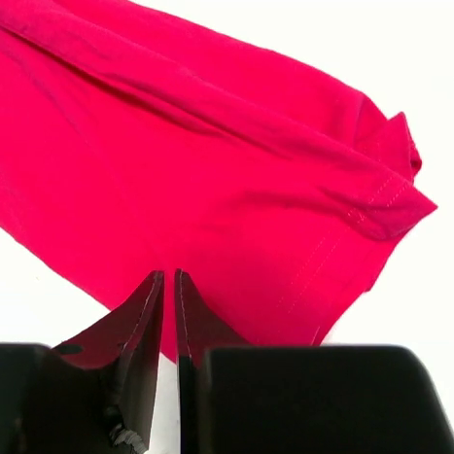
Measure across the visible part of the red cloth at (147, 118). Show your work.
Actual size ≈ 16.2 cm
Opposite edges: (87, 291), (183, 20)
Size in pixels = √((183 - 87)² + (291 - 20)²) = 288 px
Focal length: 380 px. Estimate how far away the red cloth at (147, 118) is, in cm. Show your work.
Depth = focal length · actual size / size in pixels = 380 · 16.2 / 288 = 21.4 cm
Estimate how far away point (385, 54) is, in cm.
20.4
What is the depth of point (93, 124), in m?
0.22
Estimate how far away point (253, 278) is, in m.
0.20
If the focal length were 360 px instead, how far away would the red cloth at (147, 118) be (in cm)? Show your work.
Depth = focal length · actual size / size in pixels = 360 · 16.2 / 288 = 20.2 cm
